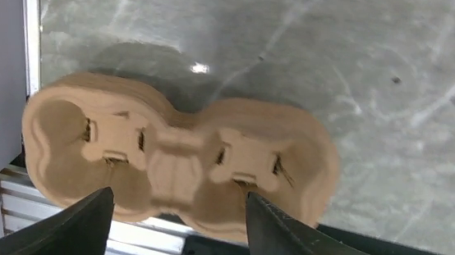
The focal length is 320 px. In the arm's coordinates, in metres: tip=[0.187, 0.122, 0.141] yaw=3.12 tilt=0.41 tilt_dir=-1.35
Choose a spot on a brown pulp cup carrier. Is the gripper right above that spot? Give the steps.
Brown pulp cup carrier: pixel (98, 131)
Where the gripper would land: (194, 136)
Error right in the picture ≈ -0.082 m
Error up in the picture ≈ -0.017 m
Picture right, in the arm's axes = (cos(yaw), sin(yaw)) = (cos(3.12), sin(3.12)) = (-1.000, 0.022)
Picture up, in the arm's axes = (-sin(yaw), cos(yaw)) = (-0.022, -1.000)
Move = error right × picture right + error up × picture up = -0.082 × (-1.000, 0.022) + (-0.017) × (-0.022, -1.000) = (0.082, 0.015) m
Goal = tip + move = (0.187, 0.122) + (0.082, 0.015) = (0.269, 0.137) m
Length of the move = √(0.082² + 0.015²) = 0.083 m
Lined up (within 0.02 m)? 0.083 ≥ 0.02, so no
